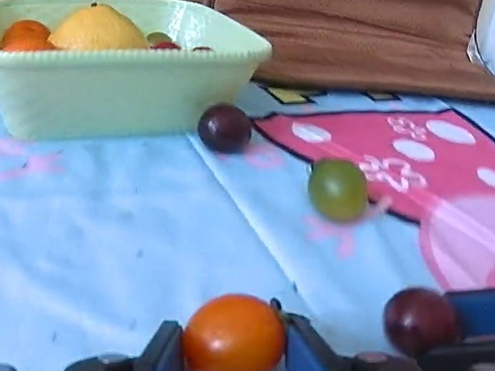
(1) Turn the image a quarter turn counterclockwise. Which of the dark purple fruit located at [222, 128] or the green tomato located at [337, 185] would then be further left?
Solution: The dark purple fruit
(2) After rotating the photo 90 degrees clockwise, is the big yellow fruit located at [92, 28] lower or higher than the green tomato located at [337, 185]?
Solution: Higher
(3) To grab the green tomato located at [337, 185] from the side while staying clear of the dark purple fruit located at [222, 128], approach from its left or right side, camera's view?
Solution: Right
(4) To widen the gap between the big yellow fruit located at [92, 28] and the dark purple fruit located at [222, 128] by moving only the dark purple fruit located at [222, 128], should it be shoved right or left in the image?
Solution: Right
